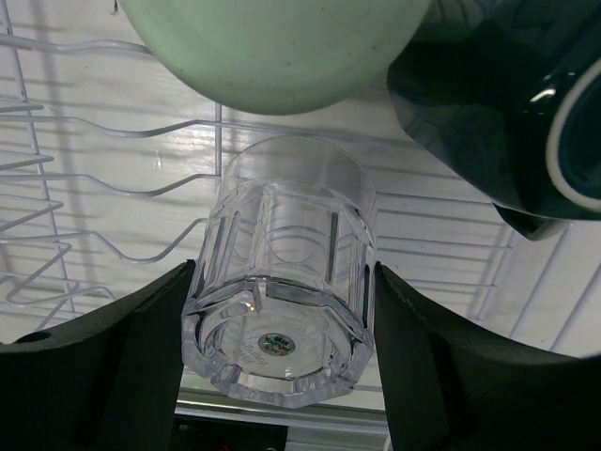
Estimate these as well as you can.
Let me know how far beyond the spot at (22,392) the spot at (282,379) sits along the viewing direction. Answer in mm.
73 mm.

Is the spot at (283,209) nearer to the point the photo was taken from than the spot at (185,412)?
Yes.

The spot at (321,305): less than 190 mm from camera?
Yes.

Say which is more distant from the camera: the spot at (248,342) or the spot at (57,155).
The spot at (57,155).

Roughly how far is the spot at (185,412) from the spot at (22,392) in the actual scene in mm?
344 mm.

